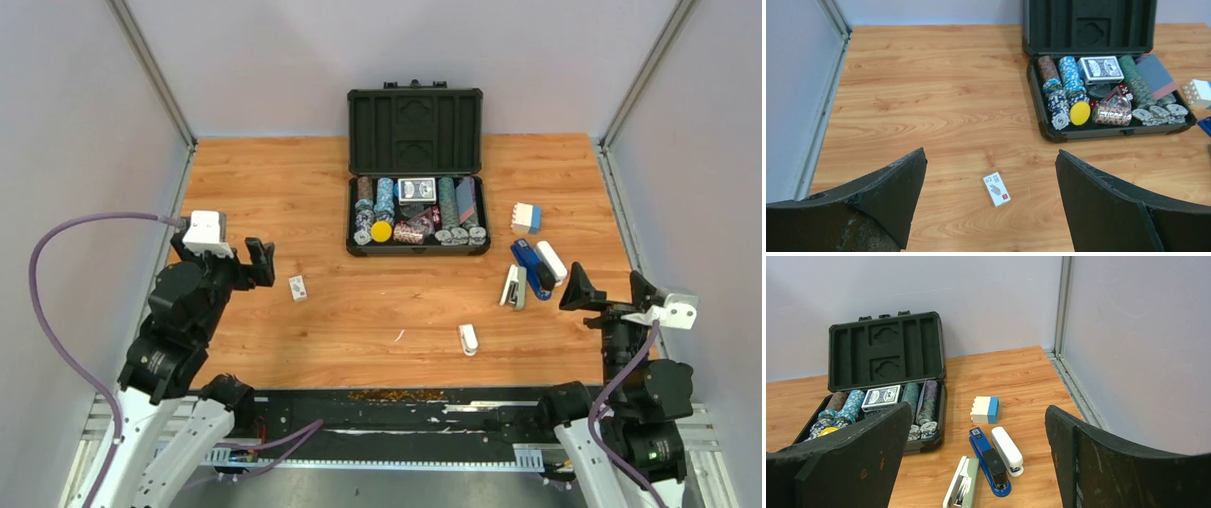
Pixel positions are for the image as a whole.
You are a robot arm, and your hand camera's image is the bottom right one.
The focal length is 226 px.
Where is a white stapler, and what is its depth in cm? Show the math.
Position in the image: (1007, 449)
Edges: (995, 427), (1020, 474)
Apparent span = √((1020 - 995)² + (474 - 427)²) = 53 px
Physical span ≈ 10.6 cm
Distance = focal length × physical span / apparent span = 226 × 10.6 / 53 = 45.2 cm
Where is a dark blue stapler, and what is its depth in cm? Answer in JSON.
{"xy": [990, 463], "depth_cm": 39.9}
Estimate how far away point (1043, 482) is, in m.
0.42
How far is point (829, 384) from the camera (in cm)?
63.1
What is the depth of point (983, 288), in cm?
68.7
